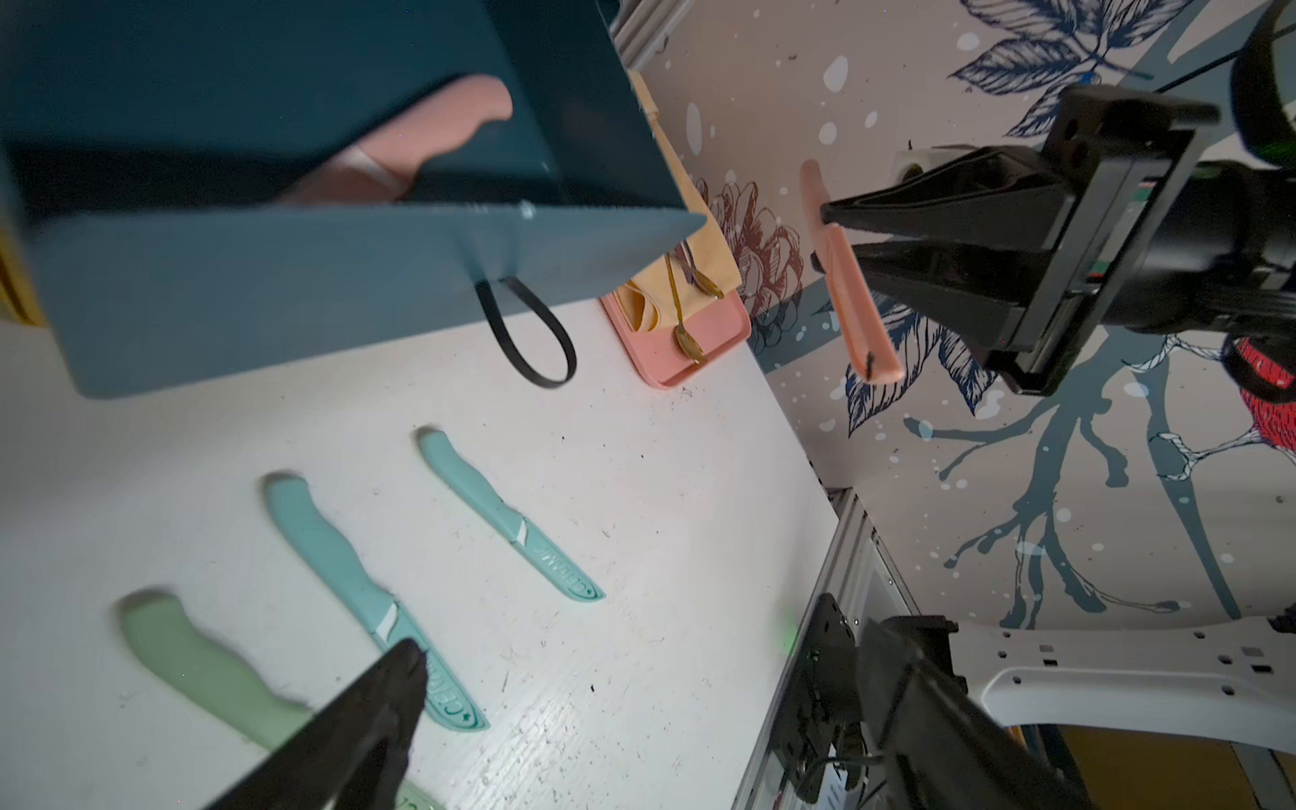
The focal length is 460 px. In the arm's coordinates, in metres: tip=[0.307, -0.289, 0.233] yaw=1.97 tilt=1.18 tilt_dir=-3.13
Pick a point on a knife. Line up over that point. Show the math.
Knife: at (308, 532)
Going straight down, the gripper lands at: (354, 680)
Error right in the picture ≈ -0.042 m
Error up in the picture ≈ 0.061 m
Picture right, in the arm's axes = (cos(yaw), sin(yaw)) = (cos(1.97), sin(1.97)) = (-0.389, 0.921)
Picture up, in the arm's axes = (-sin(yaw), cos(yaw)) = (-0.921, -0.389)
Move = error right × picture right + error up × picture up = -0.042 × (-0.389, 0.921) + 0.061 × (-0.921, -0.389) = (-0.040, -0.062) m
New position = tip + move = (0.307, -0.289) + (-0.040, -0.062) = (0.267, -0.351) m
Length of the move = √((-0.040)² + (-0.062)²) = 0.074 m
Already lined up (within 0.02 m)? 0.074 ≥ 0.02, so no
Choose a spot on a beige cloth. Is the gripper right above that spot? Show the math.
Beige cloth: at (645, 299)
Going straight down, the gripper lands at: (354, 680)
Error right in the picture ≈ 0.170 m
Error up in the picture ≈ 0.329 m
Picture right, in the arm's axes = (cos(yaw), sin(yaw)) = (cos(1.97), sin(1.97)) = (-0.389, 0.921)
Picture up, in the arm's axes = (-sin(yaw), cos(yaw)) = (-0.921, -0.389)
Move = error right × picture right + error up × picture up = 0.170 × (-0.389, 0.921) + 0.329 × (-0.921, -0.389) = (-0.369, 0.029) m
New position = tip + move = (0.307, -0.289) + (-0.369, 0.029) = (-0.062, -0.260) m
Length of the move = √((-0.369)² + 0.029²) = 0.370 m
Lined up (within 0.02 m)? 0.370 ≥ 0.02, so no
